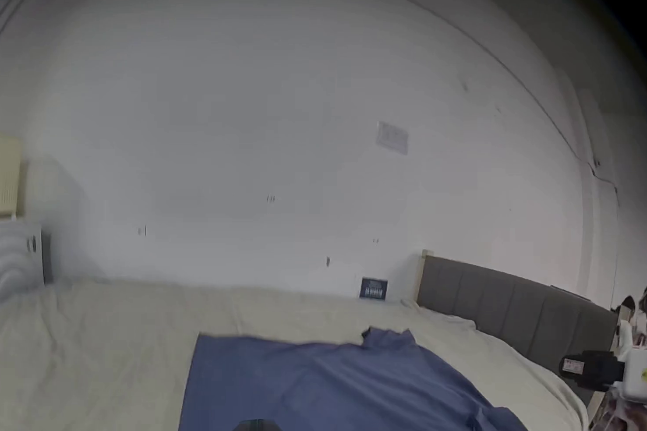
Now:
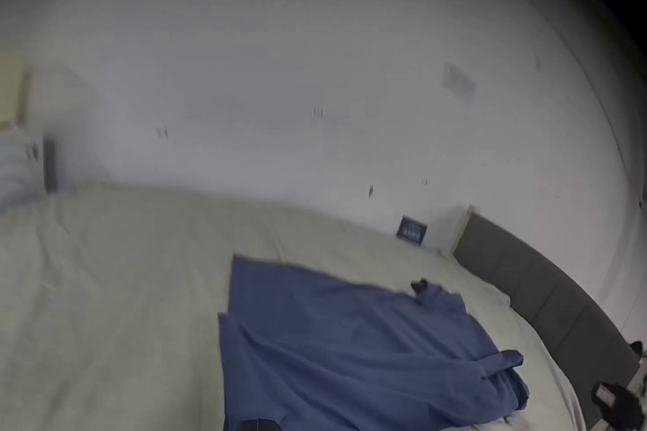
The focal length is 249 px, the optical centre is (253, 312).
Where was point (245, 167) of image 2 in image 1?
[214, 258]
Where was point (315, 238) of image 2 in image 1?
[273, 313]
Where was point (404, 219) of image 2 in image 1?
[364, 280]
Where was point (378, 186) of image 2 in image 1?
[333, 256]
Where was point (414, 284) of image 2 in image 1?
[363, 334]
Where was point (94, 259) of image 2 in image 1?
[91, 341]
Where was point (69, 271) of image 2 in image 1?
[72, 349]
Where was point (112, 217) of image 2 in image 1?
[104, 308]
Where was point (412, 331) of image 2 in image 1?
[357, 372]
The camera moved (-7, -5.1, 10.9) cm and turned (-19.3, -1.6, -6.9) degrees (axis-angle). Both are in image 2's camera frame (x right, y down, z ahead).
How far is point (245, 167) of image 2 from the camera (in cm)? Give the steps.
Same point in image 1: (214, 258)
Lens distortion: too large to triangulate
Estimated depth ≈ 97.2 cm
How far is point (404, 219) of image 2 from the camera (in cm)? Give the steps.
Same point in image 1: (364, 280)
Lens distortion: too large to triangulate
Estimated depth ≈ 106.8 cm
